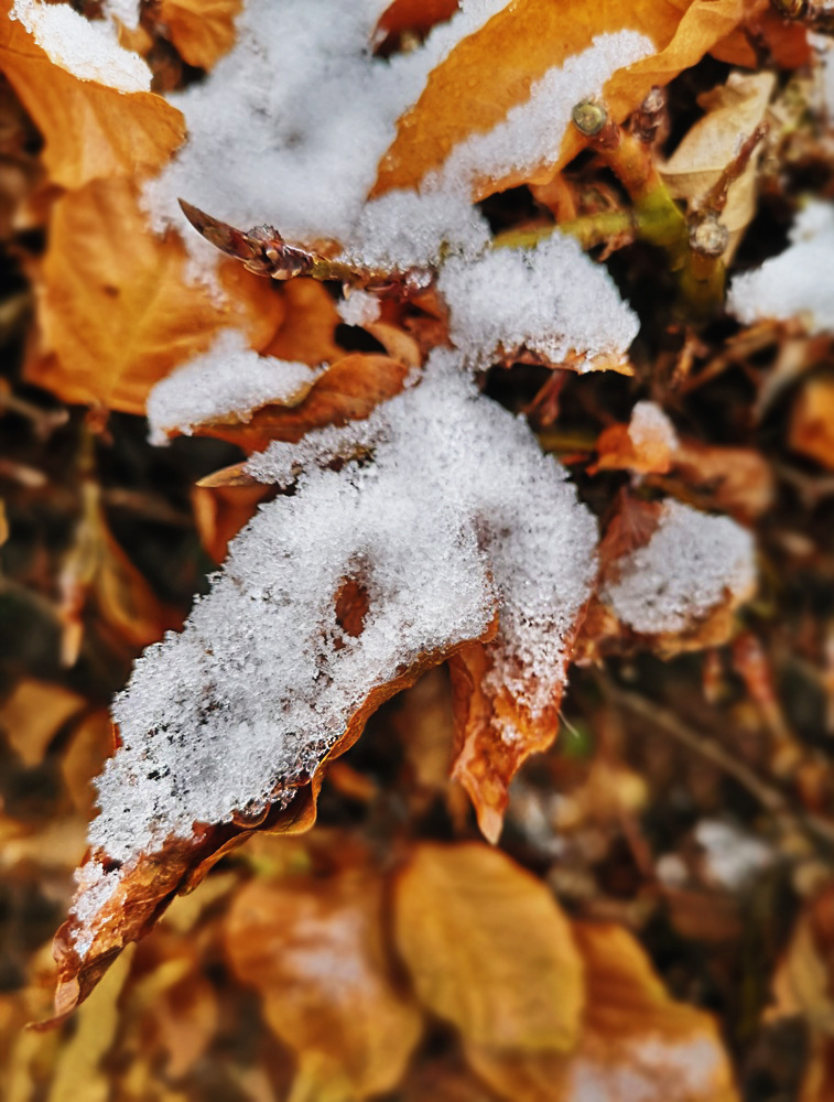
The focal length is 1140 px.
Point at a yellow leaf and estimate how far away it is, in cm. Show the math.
Location: (129, 302)
Edges: (41, 280), (270, 335)
Span in pixels = sqrt((270 - 41)^2 + (335 - 280)^2) = 236 px
Actual span ≈ 2.6 cm
Depth = focal length * actual span / span in pixels = 1140 * 2.6 / 236 = 12.6 cm
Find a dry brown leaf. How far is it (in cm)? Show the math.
Location: (190, 864)
Edges: (44, 1023), (494, 623)
Span in pixels = sqrt((494 - 44)^2 + (1023 - 623)^2) = 602 px
Actual span ≈ 5.9 cm
Depth = focal length * actual span / span in pixels = 1140 * 5.9 / 602 = 11.2 cm
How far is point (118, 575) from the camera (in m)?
0.152
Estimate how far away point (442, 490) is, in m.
0.120
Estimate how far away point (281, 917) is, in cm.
16.0
